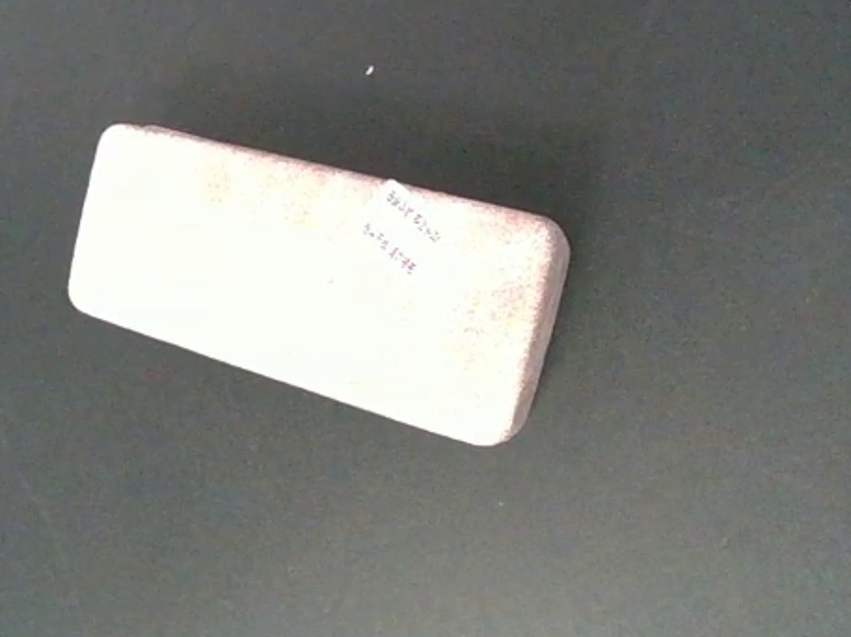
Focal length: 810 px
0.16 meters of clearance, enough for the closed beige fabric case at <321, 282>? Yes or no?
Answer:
yes
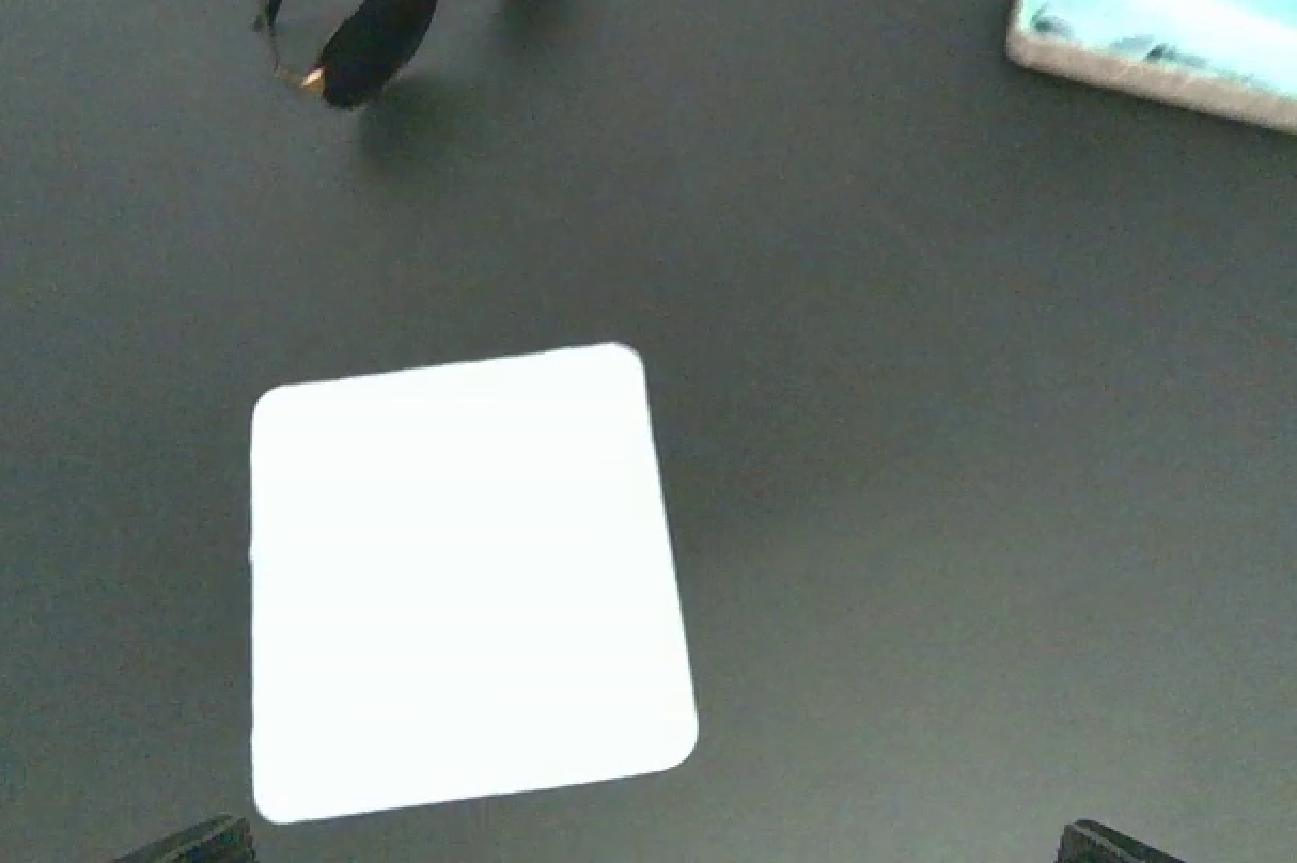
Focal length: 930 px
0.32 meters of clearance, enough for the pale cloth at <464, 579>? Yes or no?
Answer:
yes
